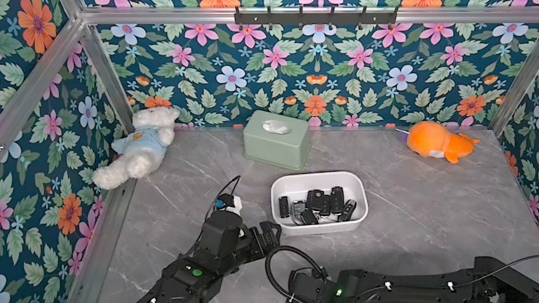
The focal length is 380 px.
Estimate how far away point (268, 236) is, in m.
0.76
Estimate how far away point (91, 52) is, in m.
1.01
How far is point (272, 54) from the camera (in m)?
1.06
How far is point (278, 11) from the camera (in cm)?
96.6
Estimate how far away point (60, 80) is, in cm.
91.4
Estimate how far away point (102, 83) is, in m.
1.09
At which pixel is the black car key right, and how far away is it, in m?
(337, 198), 1.020 m
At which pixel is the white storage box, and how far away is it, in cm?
(317, 202), 102.1 cm
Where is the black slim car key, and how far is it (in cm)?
(348, 208), 101.7 cm
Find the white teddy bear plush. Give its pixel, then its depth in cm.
(143, 149), 107.2 cm
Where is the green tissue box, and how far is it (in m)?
(281, 139), 1.086 m
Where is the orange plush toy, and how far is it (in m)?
(425, 138), 1.104 m
